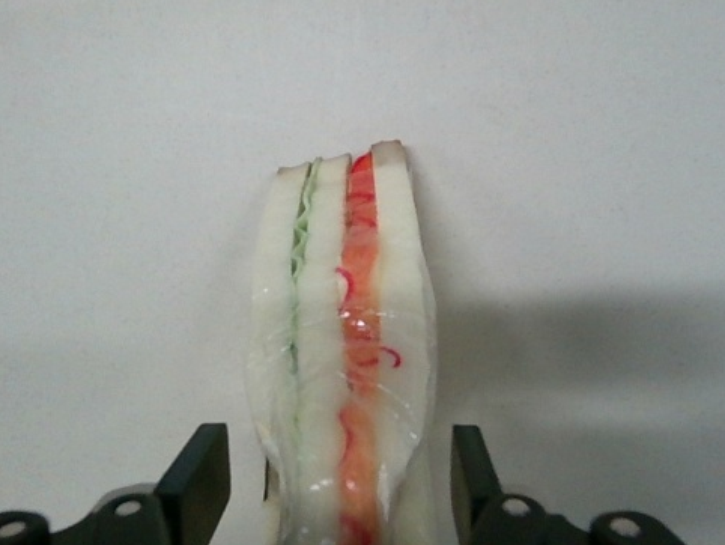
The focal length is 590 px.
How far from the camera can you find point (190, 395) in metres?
0.23

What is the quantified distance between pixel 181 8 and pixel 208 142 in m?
0.05

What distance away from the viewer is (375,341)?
0.514 ft

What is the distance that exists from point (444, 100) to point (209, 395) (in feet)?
0.46

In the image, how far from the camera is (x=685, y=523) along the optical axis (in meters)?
0.21

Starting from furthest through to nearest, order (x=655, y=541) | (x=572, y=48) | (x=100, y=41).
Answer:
(x=100, y=41)
(x=572, y=48)
(x=655, y=541)

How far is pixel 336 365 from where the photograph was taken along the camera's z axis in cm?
15.4

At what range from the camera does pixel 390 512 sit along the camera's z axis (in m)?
0.13

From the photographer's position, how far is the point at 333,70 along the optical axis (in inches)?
8.23

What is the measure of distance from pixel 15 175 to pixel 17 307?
0.170 ft

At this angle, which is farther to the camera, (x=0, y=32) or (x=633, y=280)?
(x=0, y=32)

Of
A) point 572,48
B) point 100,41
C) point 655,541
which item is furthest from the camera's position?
point 100,41

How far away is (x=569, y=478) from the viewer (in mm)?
211

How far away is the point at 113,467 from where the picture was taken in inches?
9.27

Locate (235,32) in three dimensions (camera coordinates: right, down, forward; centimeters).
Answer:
(-4.6, -8.8, 21.3)

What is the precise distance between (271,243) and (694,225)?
0.14 metres

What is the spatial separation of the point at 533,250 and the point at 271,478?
11.6 cm

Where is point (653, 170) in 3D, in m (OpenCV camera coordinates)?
(0.101, -0.035, 0.198)

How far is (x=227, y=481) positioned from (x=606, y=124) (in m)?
0.17

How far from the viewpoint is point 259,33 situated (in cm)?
21.1

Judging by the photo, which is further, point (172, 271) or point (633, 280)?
point (172, 271)

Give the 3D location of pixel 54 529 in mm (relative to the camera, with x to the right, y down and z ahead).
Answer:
(-124, 103, 242)

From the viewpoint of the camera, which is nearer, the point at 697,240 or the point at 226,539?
the point at 697,240
